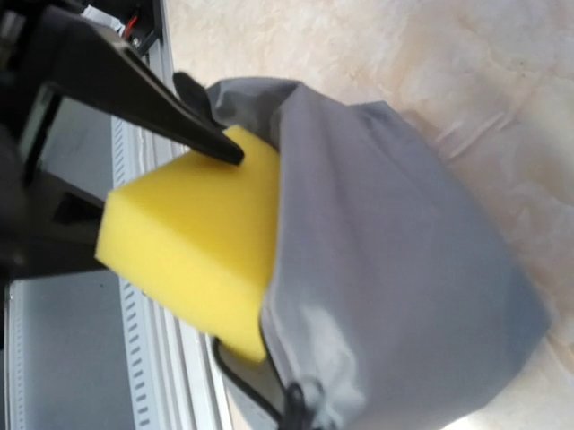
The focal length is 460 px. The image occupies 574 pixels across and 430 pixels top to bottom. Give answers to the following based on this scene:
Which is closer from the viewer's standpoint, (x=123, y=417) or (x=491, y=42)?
(x=491, y=42)

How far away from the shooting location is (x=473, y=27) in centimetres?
23.2

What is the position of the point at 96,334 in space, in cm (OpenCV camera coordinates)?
(-19.8, 12.7, 45.8)

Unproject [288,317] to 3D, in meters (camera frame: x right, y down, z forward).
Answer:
(0.002, 0.029, 0.127)

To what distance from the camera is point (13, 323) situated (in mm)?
690

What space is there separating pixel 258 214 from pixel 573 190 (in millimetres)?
139

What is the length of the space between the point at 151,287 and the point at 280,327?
0.155ft

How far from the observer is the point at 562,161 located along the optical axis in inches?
7.38

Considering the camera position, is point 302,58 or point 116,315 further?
point 116,315

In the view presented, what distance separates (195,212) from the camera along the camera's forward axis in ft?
0.49

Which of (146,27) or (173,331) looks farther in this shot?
(146,27)

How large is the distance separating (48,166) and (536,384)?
751 mm

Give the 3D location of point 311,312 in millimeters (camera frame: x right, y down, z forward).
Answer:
(8, 27, 124)

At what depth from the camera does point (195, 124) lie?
156 millimetres

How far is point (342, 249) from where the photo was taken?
13.8cm

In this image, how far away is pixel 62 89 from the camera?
0.413 ft

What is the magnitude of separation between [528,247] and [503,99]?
7.6cm

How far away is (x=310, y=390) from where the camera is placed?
11.6cm

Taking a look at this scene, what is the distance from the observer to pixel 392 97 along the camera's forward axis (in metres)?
0.26

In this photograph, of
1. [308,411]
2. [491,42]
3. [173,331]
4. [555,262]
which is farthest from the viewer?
[173,331]

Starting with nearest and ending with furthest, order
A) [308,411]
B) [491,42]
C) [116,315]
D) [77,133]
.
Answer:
[308,411] → [491,42] → [116,315] → [77,133]

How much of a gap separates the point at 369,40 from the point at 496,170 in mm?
127

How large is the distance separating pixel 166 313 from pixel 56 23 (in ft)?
0.97
